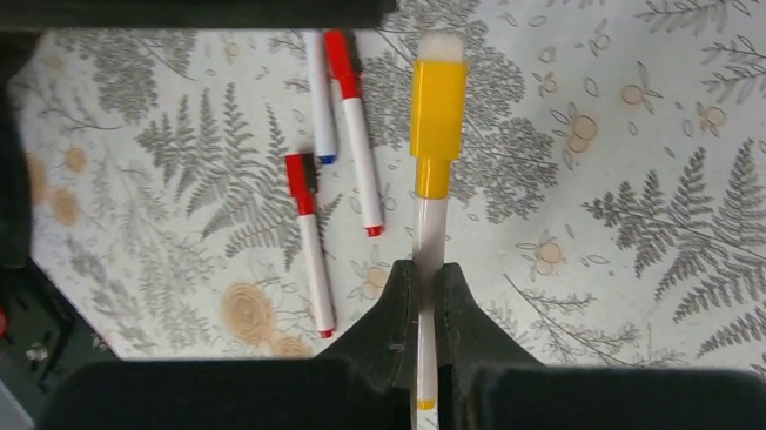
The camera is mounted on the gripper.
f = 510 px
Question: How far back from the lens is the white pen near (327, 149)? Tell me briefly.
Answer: Roughly 26.9 centimeters from the viewpoint.

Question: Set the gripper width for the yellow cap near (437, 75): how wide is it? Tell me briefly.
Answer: Looks like 1.2 centimeters.

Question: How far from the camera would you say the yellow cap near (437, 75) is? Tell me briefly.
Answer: Maybe 12.4 centimeters.

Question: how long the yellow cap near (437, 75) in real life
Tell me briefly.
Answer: It comes to about 3.5 centimeters.

